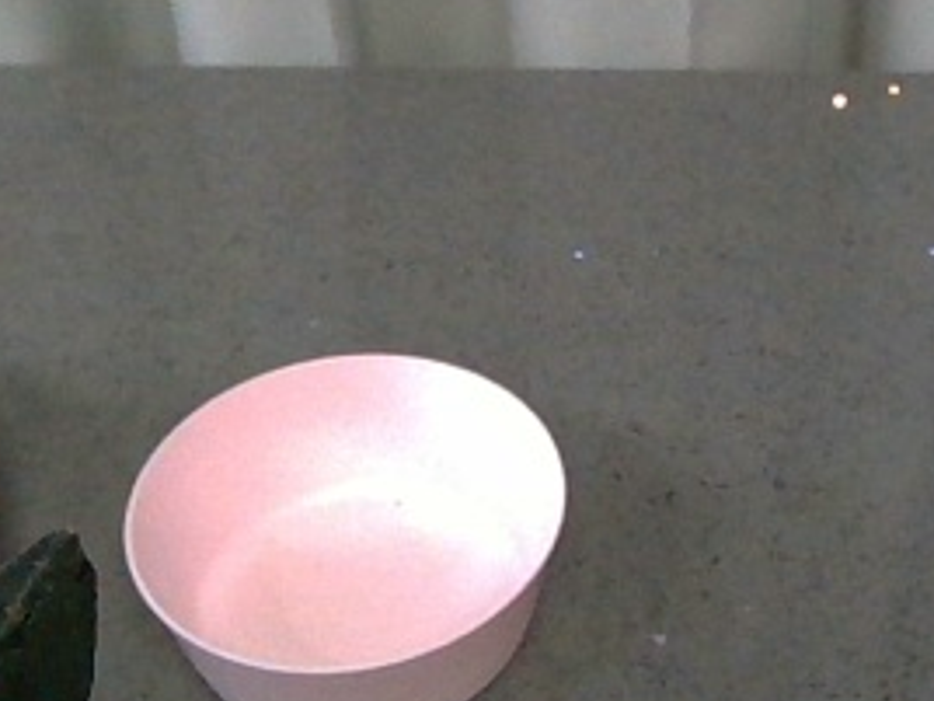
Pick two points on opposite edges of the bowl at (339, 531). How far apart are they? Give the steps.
Actual span ≈ 11.8 cm
Edges: (127, 547), (552, 547)
Span in pixels = 552 - 127 = 425 px
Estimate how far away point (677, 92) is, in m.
0.709
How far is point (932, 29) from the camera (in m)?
0.684
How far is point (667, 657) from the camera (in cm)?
39.5
